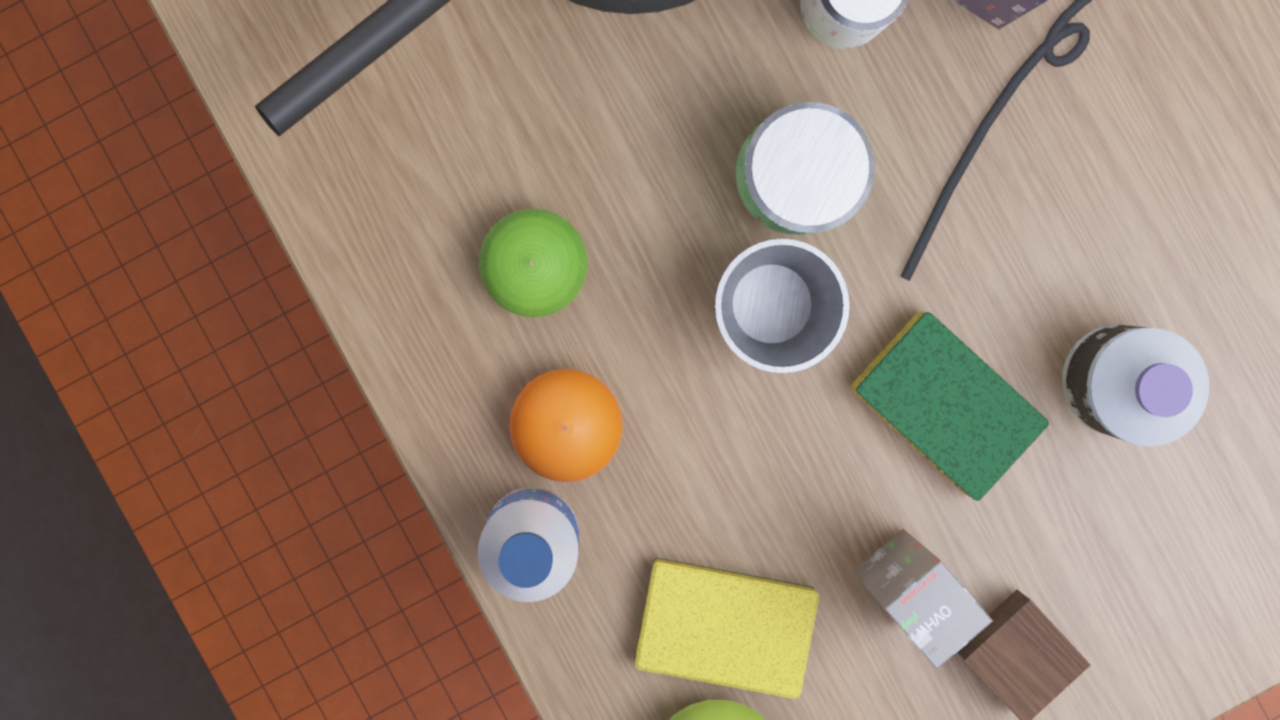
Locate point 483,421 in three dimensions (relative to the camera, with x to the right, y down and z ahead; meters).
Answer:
(-0.095, 0.037, 1.648)

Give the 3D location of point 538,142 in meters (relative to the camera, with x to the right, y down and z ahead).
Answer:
(-0.062, -0.132, 1.643)

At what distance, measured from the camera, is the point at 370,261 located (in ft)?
5.394

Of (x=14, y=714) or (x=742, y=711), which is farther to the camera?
(x=14, y=714)

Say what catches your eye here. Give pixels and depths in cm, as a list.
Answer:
- bottle (529,544): 149.5 cm

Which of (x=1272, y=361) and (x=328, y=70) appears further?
(x=1272, y=361)

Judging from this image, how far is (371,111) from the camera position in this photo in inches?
64.61

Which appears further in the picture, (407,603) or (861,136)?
(407,603)

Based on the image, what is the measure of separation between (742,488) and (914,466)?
0.347 feet

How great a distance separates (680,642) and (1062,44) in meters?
0.430

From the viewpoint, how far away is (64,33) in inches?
93.11

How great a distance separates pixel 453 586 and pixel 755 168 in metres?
0.933

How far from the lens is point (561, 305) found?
1.605m

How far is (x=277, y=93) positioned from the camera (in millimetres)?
1500

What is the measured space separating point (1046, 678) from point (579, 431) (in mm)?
313

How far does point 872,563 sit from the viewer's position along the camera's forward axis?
64.04 inches

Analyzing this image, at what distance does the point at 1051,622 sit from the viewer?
160.4cm

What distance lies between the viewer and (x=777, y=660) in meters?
1.628
